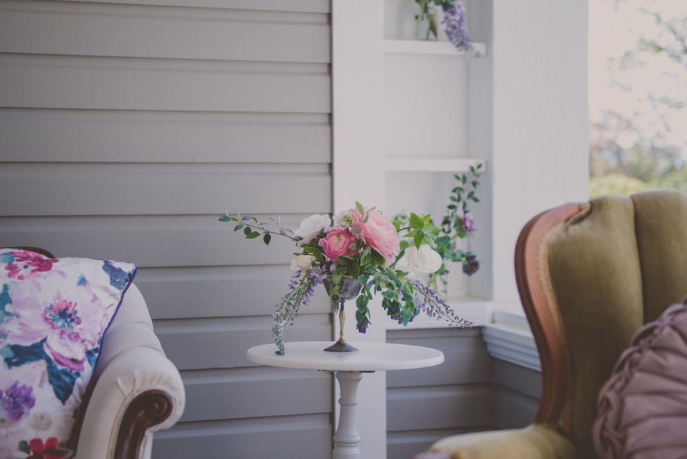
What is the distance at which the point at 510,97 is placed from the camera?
2423 mm

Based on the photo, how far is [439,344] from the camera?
7.84ft

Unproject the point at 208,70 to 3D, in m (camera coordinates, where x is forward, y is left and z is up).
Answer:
(2.15, 0.40, 0.47)

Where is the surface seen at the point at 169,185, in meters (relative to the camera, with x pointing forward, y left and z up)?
(2.13, 0.50, 0.13)

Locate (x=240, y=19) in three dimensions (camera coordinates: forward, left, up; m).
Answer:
(2.16, 0.30, 0.62)

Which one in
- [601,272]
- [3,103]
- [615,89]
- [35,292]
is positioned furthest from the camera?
[615,89]

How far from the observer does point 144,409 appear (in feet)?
4.47

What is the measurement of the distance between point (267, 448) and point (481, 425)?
726 millimetres

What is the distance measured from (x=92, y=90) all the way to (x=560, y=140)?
4.89 ft

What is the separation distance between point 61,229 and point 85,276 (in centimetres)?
49

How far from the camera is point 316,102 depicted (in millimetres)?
2203

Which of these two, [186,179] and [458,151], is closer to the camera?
[186,179]

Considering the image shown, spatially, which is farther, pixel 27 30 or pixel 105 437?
pixel 27 30

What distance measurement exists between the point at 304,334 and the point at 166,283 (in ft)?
1.42

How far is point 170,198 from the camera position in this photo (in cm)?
213

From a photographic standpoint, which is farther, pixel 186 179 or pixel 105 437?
pixel 186 179

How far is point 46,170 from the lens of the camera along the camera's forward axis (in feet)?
6.82

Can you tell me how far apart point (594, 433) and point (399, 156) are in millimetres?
1548

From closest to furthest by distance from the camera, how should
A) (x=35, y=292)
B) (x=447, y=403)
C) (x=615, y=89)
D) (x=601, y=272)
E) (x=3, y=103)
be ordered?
(x=601, y=272) < (x=35, y=292) < (x=3, y=103) < (x=447, y=403) < (x=615, y=89)

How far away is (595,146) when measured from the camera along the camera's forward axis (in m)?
8.42

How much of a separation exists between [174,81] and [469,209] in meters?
1.08

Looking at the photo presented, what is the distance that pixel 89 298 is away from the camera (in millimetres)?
1622

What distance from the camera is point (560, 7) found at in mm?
2441
